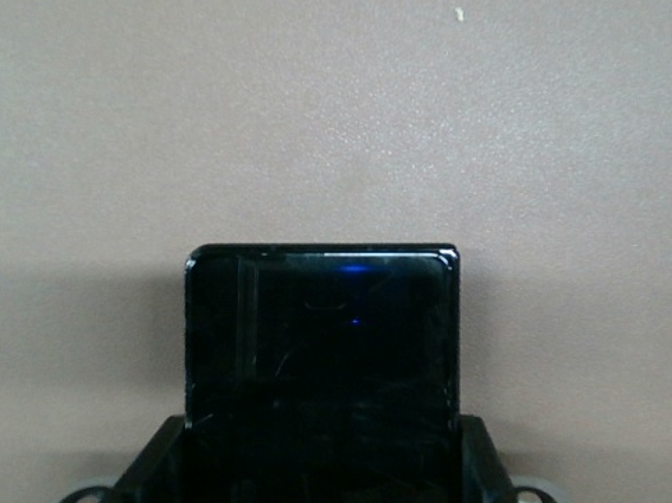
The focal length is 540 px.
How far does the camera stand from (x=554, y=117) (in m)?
0.14

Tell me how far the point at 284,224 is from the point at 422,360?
0.167 ft

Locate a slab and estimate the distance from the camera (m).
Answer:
(319, 395), 0.134 m

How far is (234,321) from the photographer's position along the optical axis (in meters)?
0.14

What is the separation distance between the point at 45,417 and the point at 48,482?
0.060 ft

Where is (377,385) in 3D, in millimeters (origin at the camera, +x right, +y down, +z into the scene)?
(10, 33, 133)

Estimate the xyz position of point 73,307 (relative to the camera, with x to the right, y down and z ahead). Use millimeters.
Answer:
(-72, 15, 151)

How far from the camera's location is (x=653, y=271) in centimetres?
14.3

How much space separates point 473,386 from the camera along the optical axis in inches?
5.77

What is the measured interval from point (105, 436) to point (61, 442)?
1.2 centimetres

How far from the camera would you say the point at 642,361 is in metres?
0.14

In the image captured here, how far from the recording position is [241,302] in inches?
5.28

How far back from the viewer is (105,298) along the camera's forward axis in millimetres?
150

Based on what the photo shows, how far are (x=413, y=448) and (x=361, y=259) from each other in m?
0.05

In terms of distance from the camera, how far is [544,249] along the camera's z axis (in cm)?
14.4
